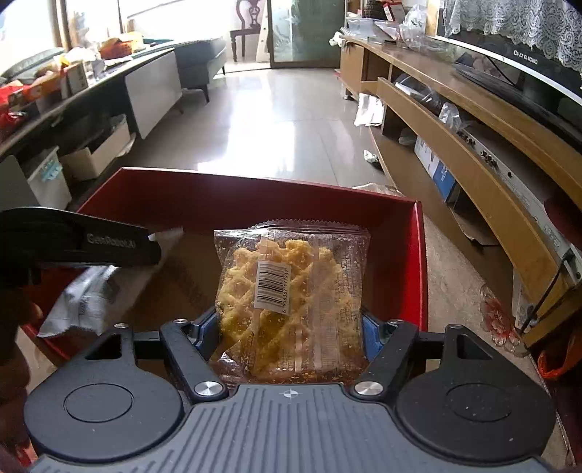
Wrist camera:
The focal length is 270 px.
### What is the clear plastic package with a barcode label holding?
Golden-brown waffle-like baked goods

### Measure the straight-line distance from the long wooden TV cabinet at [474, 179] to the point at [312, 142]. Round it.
About 0.75 m, straight-line.

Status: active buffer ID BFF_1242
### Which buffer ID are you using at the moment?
The active buffer ID is BFF_1242.

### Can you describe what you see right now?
My gripper is holding a clear package of waffle-like baked goods at a dark red box, in a room with a tiled floor, a long wooden cabinet with a TV on the right and a cluttered surface on the left.

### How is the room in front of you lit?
Bright daylight from the far end

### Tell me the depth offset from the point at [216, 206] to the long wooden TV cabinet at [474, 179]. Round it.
Roughly 0.08 m farther from the camera.

